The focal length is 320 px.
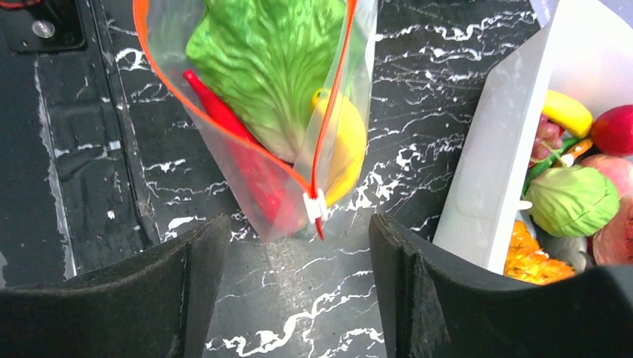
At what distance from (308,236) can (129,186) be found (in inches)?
8.08

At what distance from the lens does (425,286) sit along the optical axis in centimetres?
7.9

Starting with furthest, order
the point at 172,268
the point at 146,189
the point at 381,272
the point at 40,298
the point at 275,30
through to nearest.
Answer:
1. the point at 146,189
2. the point at 275,30
3. the point at 381,272
4. the point at 172,268
5. the point at 40,298

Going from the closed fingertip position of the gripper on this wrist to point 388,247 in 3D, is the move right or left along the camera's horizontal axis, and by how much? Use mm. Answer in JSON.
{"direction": "right", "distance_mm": 33}

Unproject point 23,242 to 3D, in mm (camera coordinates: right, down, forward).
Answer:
(-281, 57, 307)

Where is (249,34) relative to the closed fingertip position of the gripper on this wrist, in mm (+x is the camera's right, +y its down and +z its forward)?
(-34, -110, 54)

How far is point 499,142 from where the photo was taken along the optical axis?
37.5 cm

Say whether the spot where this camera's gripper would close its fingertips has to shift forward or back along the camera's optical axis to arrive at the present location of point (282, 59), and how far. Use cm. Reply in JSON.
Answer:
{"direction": "forward", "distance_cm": 6.5}

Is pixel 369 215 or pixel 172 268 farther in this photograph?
pixel 369 215

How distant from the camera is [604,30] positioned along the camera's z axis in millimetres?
419

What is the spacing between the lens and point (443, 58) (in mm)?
507

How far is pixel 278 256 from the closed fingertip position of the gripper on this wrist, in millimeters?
237

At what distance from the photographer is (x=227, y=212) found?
1.202 ft

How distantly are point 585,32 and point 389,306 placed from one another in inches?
20.36

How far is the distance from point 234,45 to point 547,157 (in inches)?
17.21

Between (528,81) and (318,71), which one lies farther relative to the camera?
(528,81)

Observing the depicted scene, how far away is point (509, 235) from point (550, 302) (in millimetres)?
291

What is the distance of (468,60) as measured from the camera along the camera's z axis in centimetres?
52.2

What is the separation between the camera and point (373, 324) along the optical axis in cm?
38.9

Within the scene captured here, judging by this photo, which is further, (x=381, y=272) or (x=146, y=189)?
(x=146, y=189)

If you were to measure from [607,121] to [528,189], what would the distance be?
15.3 centimetres

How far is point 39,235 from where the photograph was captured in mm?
311

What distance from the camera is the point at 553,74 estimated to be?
1.583ft

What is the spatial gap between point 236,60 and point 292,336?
11.54 inches

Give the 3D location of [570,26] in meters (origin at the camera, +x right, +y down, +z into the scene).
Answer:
(0.336, -0.207, 0.424)

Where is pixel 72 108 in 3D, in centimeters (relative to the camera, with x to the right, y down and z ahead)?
(-26.4, -8.0, 34.5)

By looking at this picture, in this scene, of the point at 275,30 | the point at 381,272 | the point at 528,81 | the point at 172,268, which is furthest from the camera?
the point at 528,81
